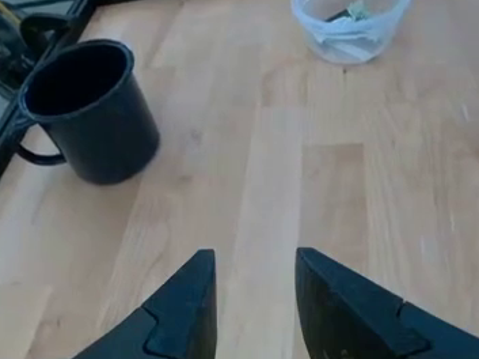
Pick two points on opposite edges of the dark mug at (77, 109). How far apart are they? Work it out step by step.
Real size ≈ 12.0 cm
Opposite edges: (58, 53), (102, 183)
Size in pixels = √((102 - 58)² + (183 - 53)²) = 137 px
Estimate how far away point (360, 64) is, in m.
0.413
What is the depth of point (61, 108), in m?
0.394
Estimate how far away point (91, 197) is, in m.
0.394
